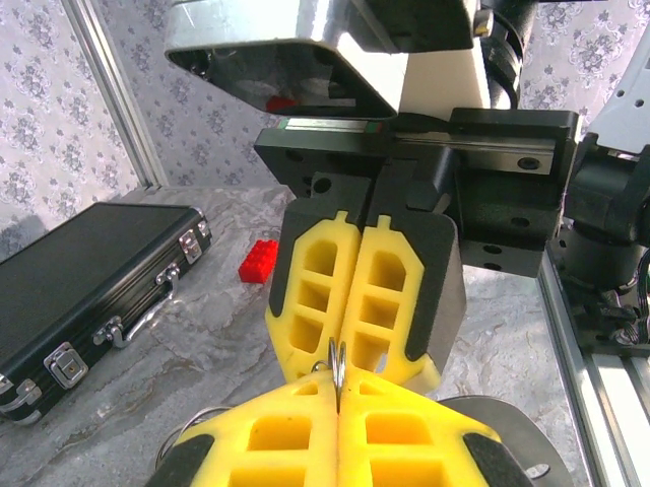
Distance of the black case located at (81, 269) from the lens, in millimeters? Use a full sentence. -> From the viewpoint of this photo, the black case located at (81, 269) is 444 millimetres away.
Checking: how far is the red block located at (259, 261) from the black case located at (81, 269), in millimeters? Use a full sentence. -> Taking depth into account, the red block located at (259, 261) and the black case located at (81, 269) are 198 millimetres apart.
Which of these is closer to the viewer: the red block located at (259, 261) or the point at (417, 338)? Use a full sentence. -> Comparing the red block located at (259, 261) with the point at (417, 338), the nearer to the camera is the point at (417, 338).
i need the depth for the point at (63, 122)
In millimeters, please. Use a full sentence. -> As far as I can tell, the point at (63, 122) is 682 millimetres from the camera.
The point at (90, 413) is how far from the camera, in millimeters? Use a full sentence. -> The camera sees the point at (90, 413) at a depth of 365 millimetres.
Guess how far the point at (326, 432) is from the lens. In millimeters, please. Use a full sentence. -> Measured from the camera, the point at (326, 432) is 64 millimetres away.
